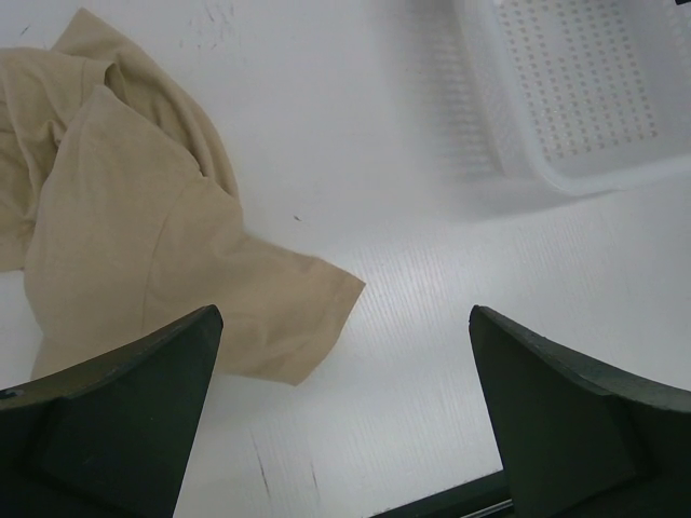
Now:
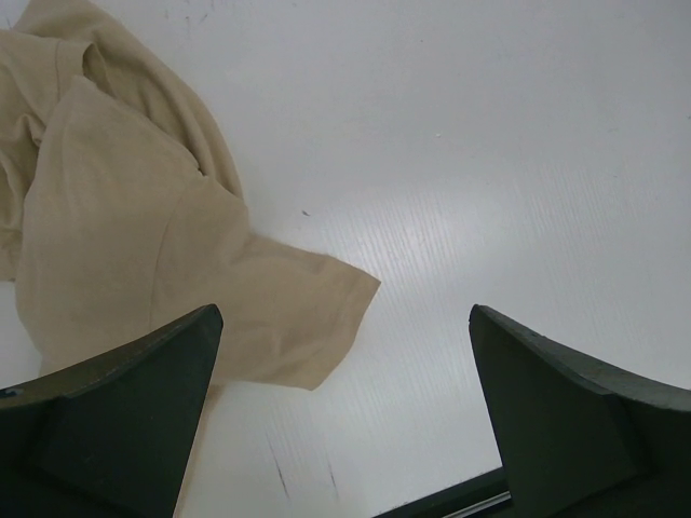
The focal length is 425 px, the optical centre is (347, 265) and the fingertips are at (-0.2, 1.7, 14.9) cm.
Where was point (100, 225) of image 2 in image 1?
[106, 210]
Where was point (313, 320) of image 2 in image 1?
[299, 316]
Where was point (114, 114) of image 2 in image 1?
[127, 116]
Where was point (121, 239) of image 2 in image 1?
[124, 224]
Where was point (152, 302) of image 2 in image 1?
[147, 283]
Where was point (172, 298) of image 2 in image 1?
[166, 281]
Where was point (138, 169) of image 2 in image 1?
[144, 165]
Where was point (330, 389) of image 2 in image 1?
[314, 385]
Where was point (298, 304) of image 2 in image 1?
[285, 300]
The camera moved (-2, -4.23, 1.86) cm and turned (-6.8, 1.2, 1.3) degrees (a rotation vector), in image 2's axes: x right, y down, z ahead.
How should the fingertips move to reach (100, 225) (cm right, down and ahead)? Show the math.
Match in image 1: (106, 210)
Lens distortion: small
Without the rotation = (106, 210) rotated by (6.8, -1.2, -1.3) degrees = (87, 162)
Disparity in y = 162 − 225 = -63 px
Pixels from centre = 162 − 265 = -103 px
Depth = (focal length × move down − pixels from centre × move ahead) ÷ disparity = (425 × (-4.23) − (-103) × 1.86) ÷ (-63) = (-1797.75 − (-191.58)) ÷ (-63) = -1606.17 ÷ (-63) = 25.5 cm
Right of the camera ≈ -15.0 cm
Down from the camera ≈ -2.5 cm
From the fingertips = (right, down, depth) − fingertips = (-15.0, -2.5, 25.5) − (-0.2, 1.7, 14.9) = (-14.8, -4.2, 10.6) cm
Between the fingers? no
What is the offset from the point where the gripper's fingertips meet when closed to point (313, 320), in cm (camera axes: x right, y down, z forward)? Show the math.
Match in image 1: (299, 316)
Lens distortion: small
Without the rotation = (299, 316) rotated by (6.8, -1.2, -1.3) degrees = (291, 267)
Disparity in y = 267 − 320 = -53 px
Pixels from centre = 267 − 265 = 2 px
Depth = (focal length × move down − pixels from centre × move ahead) ÷ disparity = (425 × (-4.23) − 2 × 1.86) ÷ (-53) = (-1797.75 − 3.72) ÷ (-53) = -1801.47 ÷ (-53) = 34.0 cm
Right of the camera = (x − centre x) × depth ÷ focal length = (313 − 347) × 34.0 ÷ 425 = -2.7 cm
Down from the camera = (y − centre y) × depth ÷ focal length = (320 − 265) × 34.0 ÷ 425 = 4.4 cm
From the fingertips = (right, down, depth) − fingertips = (-2.7, 4.4, 34.0) − (-0.2, 1.7, 14.9) = (-2.5, 2.7, 19.1) cm
Between the fingers? no
